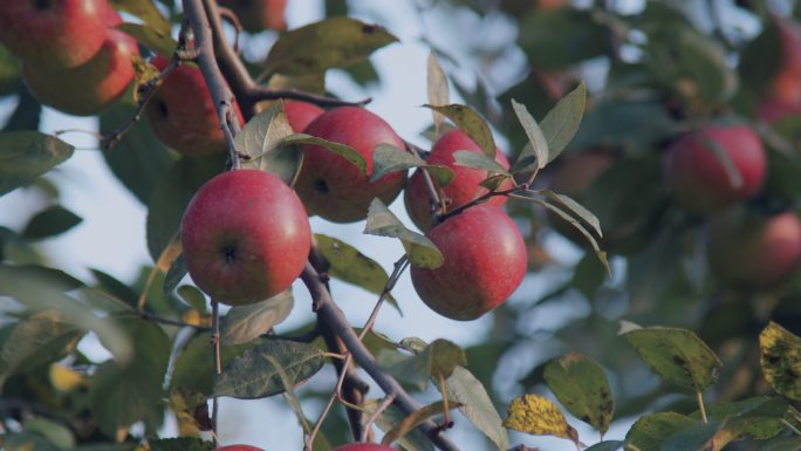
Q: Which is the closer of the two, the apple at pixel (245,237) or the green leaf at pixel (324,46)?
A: apple
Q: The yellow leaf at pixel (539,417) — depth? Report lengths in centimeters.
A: 89.6
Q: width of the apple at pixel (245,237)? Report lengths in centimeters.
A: 6.7
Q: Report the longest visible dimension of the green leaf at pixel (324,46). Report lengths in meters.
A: 0.080
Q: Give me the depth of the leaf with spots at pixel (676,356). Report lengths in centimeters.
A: 90.4
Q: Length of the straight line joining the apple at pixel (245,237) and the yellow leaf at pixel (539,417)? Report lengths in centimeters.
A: 18.7
